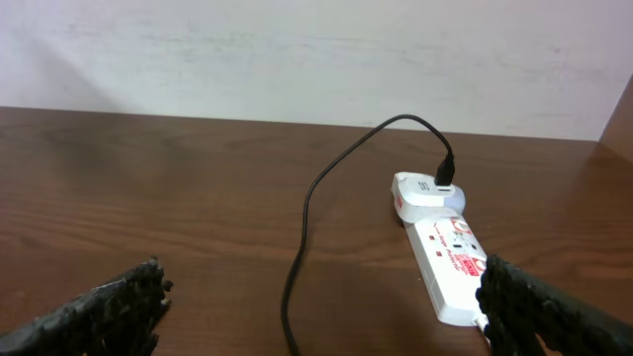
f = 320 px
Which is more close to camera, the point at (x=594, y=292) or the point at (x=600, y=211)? The point at (x=594, y=292).
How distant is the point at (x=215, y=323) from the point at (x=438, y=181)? 10.3 in.
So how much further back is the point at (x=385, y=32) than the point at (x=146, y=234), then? 7.0 in.
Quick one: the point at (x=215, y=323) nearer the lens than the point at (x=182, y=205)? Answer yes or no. Yes.
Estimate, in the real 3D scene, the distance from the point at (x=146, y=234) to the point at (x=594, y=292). 18.0 in.
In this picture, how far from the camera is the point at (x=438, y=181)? 13.8 in.
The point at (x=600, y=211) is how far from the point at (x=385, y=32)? 15.8 in.
